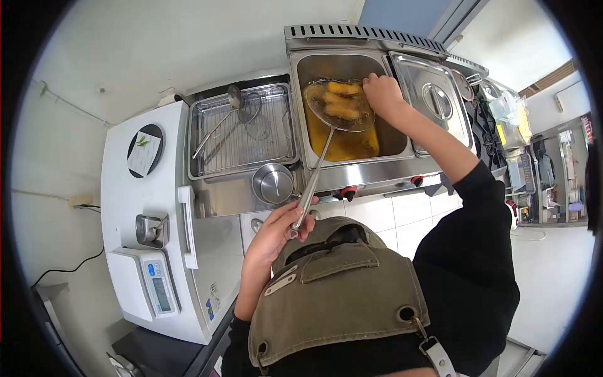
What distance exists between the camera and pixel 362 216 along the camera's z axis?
1.388m

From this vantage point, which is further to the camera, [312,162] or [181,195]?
[181,195]

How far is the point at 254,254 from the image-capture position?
291mm

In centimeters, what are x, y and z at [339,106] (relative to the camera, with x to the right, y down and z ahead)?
(9.6, -23.3, 51.8)

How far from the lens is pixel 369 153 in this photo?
537mm

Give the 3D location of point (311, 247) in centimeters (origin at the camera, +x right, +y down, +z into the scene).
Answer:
(1.5, 15.1, 45.9)

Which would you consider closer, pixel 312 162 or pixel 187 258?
pixel 312 162

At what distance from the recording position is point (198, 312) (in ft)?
1.658

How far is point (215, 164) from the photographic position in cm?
69.5

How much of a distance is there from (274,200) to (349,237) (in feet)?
1.098

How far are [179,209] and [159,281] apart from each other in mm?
263

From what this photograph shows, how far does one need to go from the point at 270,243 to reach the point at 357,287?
0.149m

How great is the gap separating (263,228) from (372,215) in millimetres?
1259

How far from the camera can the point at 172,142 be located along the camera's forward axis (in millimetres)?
541

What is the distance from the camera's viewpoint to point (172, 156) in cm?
53.6

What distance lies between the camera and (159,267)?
17.65 inches

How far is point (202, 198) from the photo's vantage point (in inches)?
26.13

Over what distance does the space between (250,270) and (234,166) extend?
0.486 metres

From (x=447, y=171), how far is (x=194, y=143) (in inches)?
30.66

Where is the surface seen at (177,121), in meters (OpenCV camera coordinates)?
(-0.464, -0.236, 0.552)
